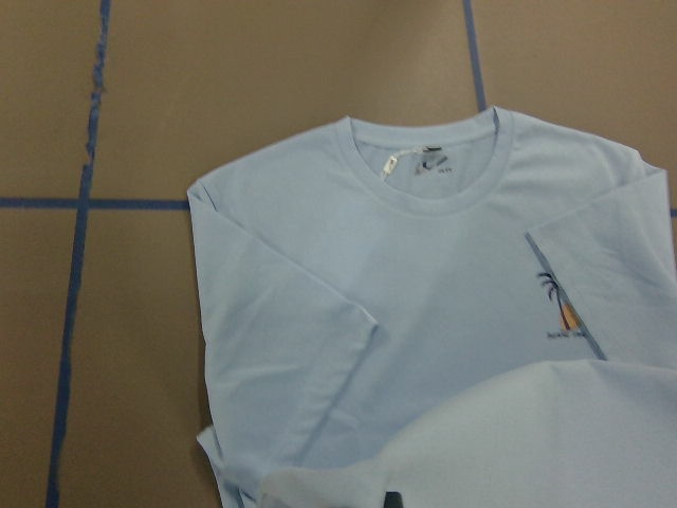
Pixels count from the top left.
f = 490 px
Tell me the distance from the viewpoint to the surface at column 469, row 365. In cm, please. approx. 41.4 cm
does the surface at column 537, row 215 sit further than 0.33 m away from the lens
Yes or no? yes
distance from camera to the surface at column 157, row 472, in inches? approx. 14.8 in
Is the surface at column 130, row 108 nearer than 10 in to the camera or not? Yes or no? no
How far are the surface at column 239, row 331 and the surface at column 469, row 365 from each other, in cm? approx. 19.3 cm
